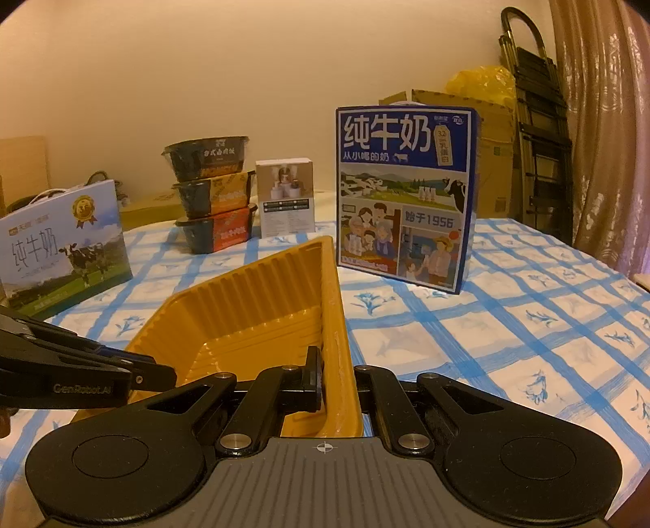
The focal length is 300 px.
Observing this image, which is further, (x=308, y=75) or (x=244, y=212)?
(x=308, y=75)

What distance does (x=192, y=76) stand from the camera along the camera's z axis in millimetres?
980

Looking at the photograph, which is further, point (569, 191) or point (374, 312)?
point (569, 191)

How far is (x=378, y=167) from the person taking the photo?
439mm

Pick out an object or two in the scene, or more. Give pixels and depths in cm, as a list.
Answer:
- bowls (211, 195): 60.5 cm
- milk box (406, 195): 43.1 cm

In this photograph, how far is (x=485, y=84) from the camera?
3.117ft

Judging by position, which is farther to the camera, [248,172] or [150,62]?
[150,62]

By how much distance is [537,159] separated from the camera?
3.921ft

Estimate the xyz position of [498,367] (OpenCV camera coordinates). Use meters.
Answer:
(0.186, 0.093, 0.278)

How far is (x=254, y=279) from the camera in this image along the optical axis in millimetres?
292

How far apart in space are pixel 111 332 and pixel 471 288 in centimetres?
55.3

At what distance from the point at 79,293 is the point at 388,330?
0.53 metres

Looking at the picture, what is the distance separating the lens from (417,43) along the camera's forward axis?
105.4 centimetres

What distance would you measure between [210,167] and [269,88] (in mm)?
738

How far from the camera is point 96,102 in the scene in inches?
35.53

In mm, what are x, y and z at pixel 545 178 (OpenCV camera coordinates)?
(1183, -546, 1241)

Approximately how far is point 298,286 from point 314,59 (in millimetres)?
1213

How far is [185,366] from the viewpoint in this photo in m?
0.26
